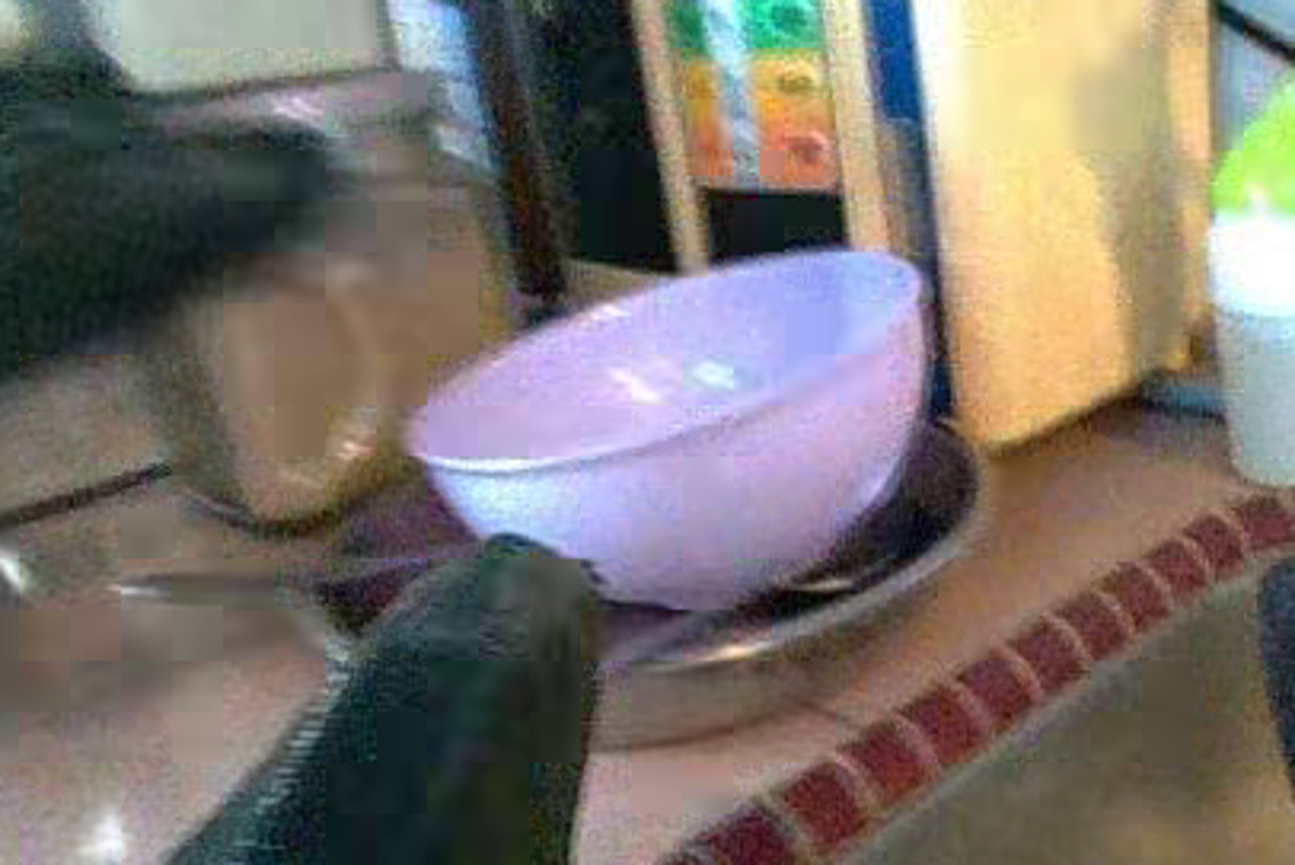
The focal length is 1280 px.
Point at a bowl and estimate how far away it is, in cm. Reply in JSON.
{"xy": [690, 435], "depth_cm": 28.7}
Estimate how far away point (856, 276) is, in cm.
37.6
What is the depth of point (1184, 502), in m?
0.377
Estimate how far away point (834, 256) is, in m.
0.384
